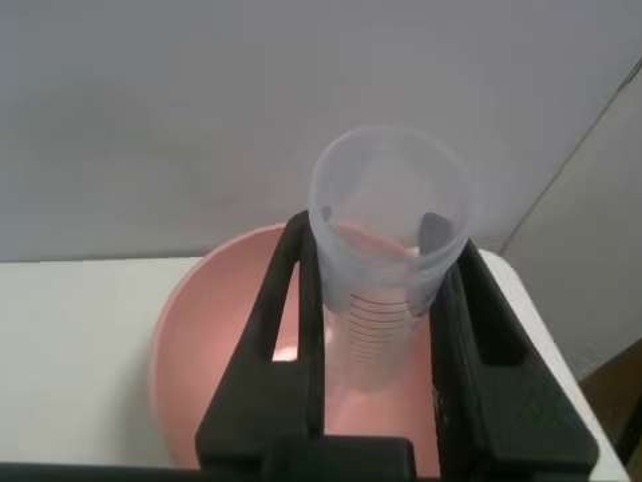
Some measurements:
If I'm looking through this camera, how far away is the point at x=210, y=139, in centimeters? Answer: 23.2 cm
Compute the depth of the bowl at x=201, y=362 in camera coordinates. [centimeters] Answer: 19.9 cm
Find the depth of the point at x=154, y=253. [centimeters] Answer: 28.6 cm
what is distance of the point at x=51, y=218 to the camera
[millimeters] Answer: 250 mm
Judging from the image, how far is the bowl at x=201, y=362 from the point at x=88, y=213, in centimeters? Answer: 11.8 cm
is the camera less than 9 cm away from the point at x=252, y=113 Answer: no
